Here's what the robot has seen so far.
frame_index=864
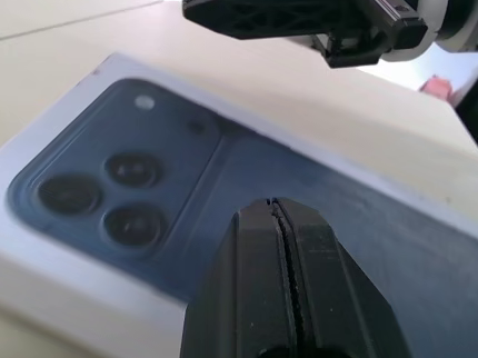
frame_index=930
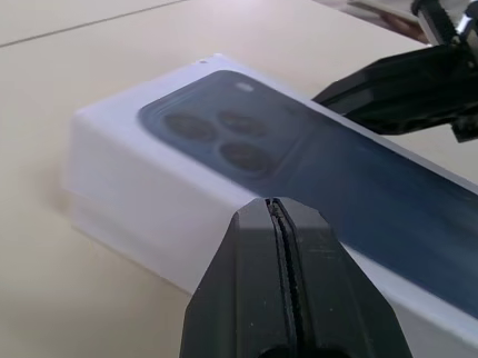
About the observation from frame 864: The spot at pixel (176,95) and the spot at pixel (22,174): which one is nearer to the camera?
spot at pixel (22,174)

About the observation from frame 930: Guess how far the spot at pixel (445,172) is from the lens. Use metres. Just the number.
0.169

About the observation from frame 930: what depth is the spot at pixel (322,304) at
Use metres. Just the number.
0.063

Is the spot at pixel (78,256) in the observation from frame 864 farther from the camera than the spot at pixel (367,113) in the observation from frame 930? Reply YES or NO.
NO

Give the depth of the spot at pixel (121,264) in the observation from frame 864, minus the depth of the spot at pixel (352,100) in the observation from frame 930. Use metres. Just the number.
-0.055

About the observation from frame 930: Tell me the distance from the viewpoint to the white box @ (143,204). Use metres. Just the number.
0.121

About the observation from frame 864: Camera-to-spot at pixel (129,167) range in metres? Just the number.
0.159

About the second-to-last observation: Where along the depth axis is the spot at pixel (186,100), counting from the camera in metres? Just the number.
0.214

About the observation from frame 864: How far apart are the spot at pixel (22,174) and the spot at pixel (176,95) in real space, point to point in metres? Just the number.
0.093

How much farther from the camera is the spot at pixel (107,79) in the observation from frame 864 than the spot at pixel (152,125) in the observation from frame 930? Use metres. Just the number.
0.084

